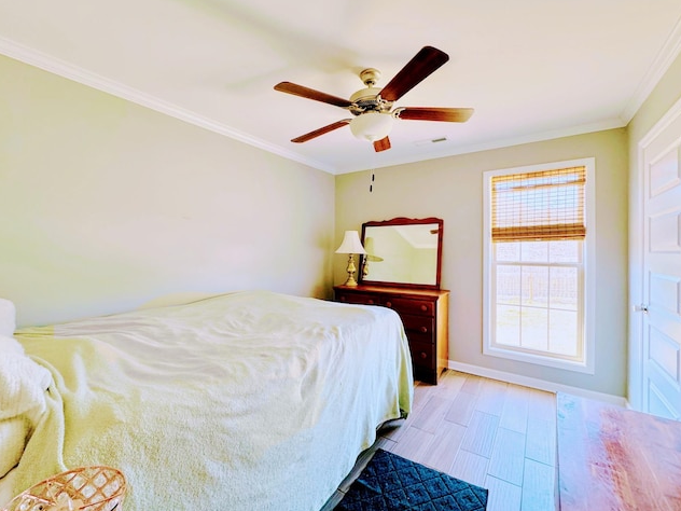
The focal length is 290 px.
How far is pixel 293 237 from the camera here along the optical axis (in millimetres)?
3437

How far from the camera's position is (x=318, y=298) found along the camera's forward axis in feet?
12.5

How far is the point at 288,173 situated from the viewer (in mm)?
3343

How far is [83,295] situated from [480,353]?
345 centimetres

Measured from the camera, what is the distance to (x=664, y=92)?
170 cm

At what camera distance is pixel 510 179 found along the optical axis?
292cm

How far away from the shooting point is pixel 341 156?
3478 mm

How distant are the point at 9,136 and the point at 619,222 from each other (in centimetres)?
431

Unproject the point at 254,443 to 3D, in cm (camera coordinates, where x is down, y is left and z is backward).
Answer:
(68, 31, -104)

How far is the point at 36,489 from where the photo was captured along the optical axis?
580 millimetres

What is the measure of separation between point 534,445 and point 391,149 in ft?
9.43

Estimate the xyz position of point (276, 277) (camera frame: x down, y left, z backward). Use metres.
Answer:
(0.25, 0.72, -3.25)

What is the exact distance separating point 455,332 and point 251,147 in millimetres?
2934

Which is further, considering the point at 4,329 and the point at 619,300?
the point at 619,300

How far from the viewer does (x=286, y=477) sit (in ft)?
3.69

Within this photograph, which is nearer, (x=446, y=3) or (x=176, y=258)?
(x=446, y=3)

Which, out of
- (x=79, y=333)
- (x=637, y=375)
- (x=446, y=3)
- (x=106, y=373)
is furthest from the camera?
(x=637, y=375)

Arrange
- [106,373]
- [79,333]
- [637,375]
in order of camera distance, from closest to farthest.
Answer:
[106,373] < [79,333] < [637,375]

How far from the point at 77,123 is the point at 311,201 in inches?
89.2

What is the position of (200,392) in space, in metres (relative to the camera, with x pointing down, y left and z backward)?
(0.49, 0.49, -1.02)

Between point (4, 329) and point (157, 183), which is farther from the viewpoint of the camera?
point (157, 183)

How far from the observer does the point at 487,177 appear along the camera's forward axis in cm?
299

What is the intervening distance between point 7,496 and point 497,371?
3.36 metres
